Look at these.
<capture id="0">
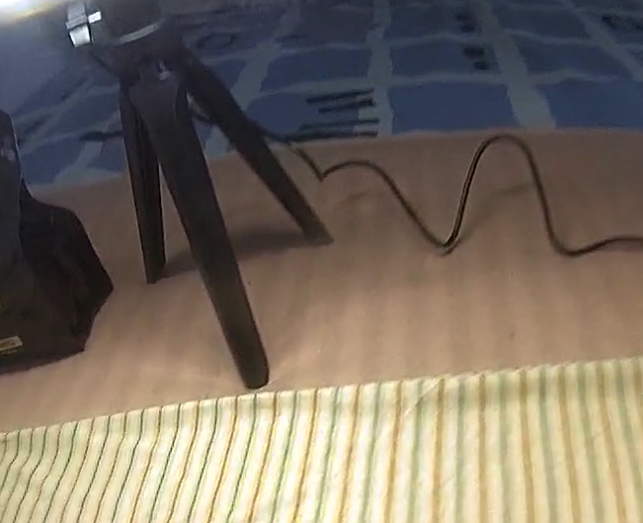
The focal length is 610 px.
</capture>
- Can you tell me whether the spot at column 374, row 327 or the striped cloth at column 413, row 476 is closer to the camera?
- The striped cloth at column 413, row 476
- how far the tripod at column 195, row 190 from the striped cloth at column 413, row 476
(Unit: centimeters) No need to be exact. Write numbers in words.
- Sixteen centimetres
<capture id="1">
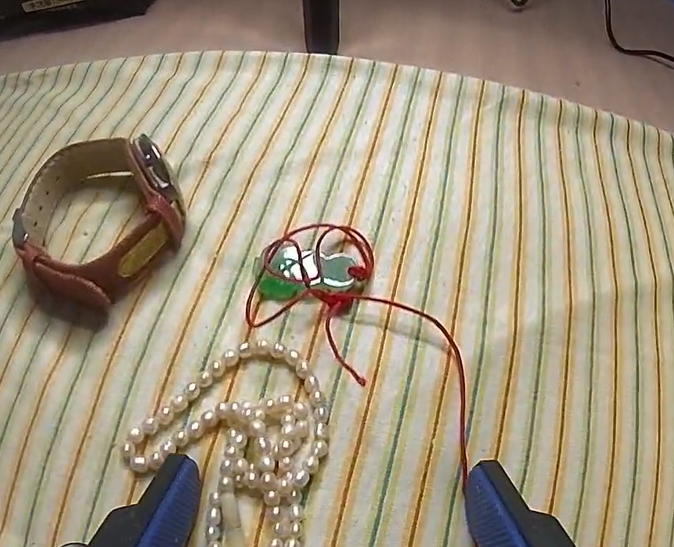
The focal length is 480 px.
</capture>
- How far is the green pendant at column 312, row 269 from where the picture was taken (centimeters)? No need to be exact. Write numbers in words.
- Fourteen centimetres
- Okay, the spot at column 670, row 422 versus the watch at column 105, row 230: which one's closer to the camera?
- The spot at column 670, row 422
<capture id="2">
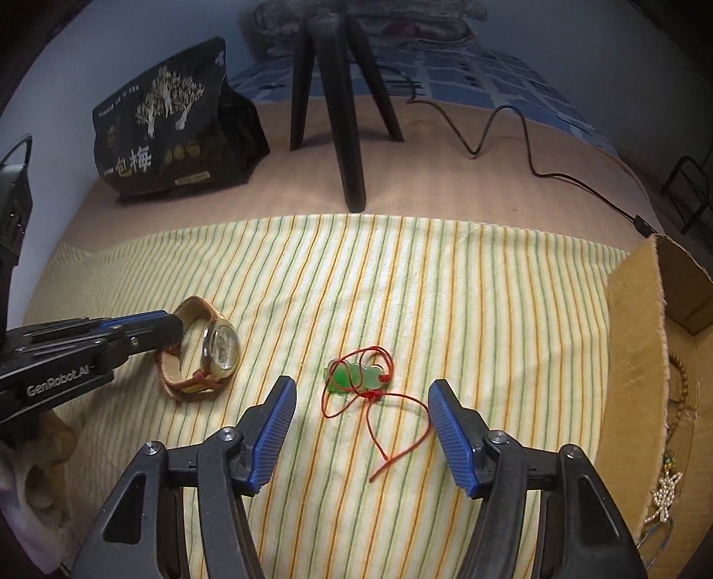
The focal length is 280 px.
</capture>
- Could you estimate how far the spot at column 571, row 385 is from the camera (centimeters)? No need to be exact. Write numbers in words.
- Twelve centimetres
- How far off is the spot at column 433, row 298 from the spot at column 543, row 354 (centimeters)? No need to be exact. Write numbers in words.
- Eight centimetres
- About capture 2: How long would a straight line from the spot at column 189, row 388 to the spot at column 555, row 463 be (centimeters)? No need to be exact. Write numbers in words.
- Seventeen centimetres
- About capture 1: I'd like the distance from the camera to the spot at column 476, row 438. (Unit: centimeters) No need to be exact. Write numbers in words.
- Twelve centimetres
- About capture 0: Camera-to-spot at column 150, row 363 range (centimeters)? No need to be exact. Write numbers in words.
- Thirty-two centimetres
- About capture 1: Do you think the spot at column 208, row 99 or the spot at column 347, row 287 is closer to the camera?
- The spot at column 347, row 287
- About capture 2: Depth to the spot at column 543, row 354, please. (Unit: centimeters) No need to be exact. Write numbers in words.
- Thirteen centimetres
